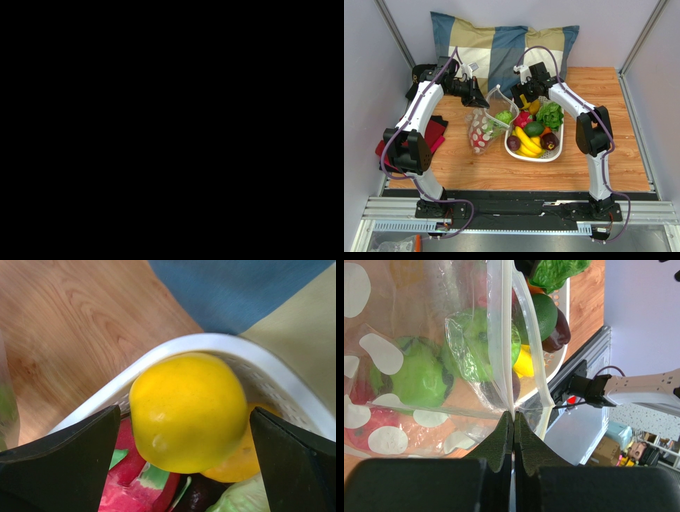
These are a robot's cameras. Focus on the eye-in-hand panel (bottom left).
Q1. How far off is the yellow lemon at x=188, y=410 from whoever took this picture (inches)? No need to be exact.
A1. 4 inches

